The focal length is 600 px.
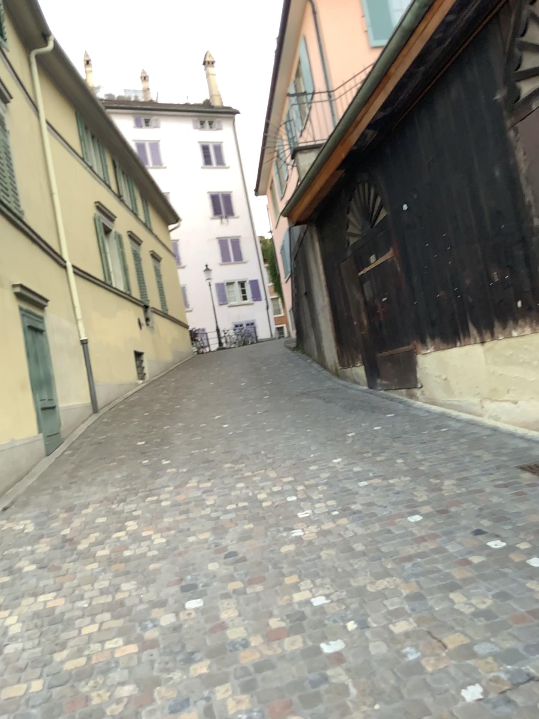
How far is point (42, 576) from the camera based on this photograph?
3820 mm

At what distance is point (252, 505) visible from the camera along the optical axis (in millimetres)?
4582

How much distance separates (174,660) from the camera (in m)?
2.64

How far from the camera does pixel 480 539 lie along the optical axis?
339 cm

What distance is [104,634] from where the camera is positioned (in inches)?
116

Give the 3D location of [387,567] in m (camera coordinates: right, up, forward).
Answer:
(0.63, -1.14, 3.24)

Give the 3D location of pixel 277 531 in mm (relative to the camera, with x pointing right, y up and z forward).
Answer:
(49, -1161, 4000)

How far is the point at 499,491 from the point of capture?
4102 millimetres

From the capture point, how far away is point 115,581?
11.7 ft

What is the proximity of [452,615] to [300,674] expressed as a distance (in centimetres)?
75

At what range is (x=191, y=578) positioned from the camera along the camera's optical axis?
345cm

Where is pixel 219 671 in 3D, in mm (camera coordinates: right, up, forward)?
(-217, -1320, 2514)

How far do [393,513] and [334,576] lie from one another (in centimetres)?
91

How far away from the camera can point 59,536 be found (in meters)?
4.55
